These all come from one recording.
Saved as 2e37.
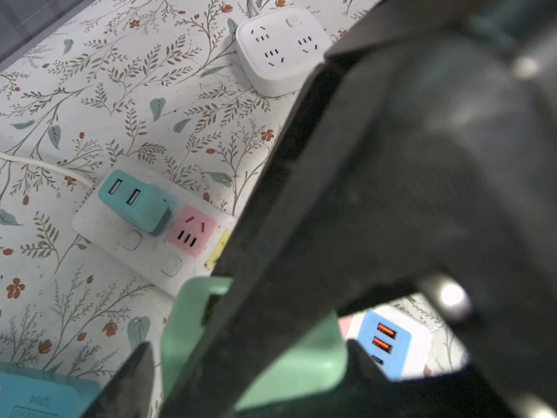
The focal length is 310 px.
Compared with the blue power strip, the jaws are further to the left in the image.
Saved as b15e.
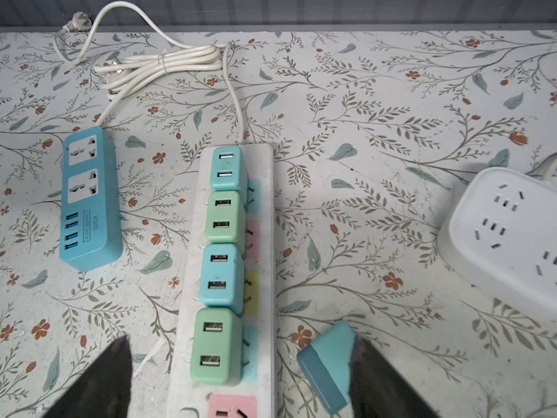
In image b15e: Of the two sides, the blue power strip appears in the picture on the left.
